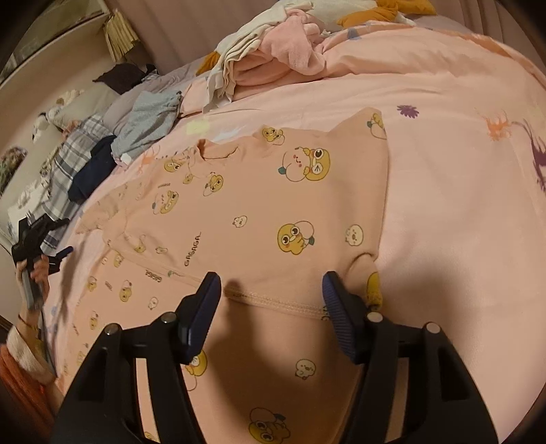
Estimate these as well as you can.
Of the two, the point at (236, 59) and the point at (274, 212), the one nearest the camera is the point at (274, 212).
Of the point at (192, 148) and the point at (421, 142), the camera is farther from the point at (192, 148).
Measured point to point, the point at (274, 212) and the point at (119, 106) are 96.9 centimeters apart.
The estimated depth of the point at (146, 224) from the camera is 22.6 centimeters.
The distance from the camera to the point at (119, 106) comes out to 62.5 centimeters.
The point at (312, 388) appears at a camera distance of 7.9 centimeters.
